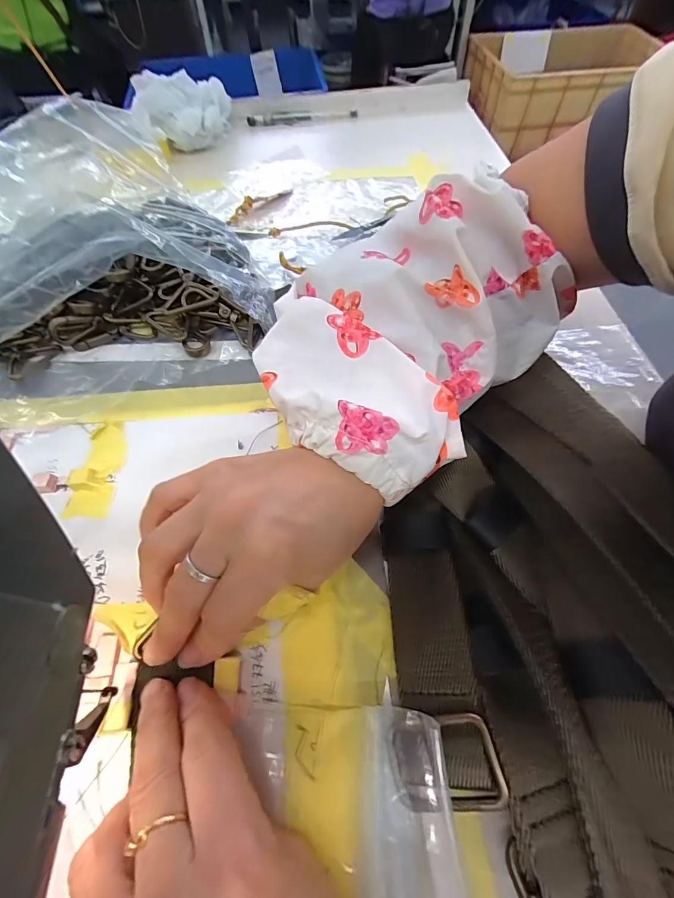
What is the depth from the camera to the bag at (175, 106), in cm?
47.1
